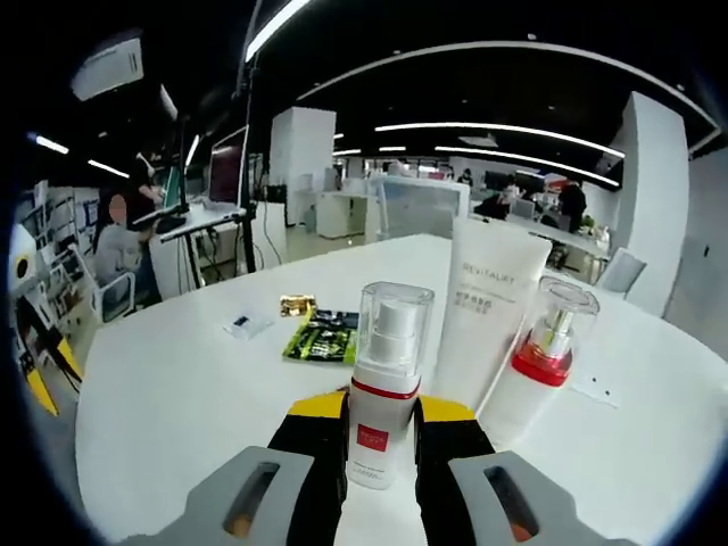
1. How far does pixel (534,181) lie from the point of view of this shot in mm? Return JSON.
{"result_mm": 3531}
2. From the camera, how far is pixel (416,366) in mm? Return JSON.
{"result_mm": 93}
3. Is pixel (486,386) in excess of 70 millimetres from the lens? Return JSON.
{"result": true}
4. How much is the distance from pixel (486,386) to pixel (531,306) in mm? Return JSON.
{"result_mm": 59}
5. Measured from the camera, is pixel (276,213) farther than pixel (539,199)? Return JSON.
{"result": false}
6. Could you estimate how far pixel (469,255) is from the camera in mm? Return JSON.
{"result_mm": 130}
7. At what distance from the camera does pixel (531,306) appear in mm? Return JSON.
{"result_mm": 112}
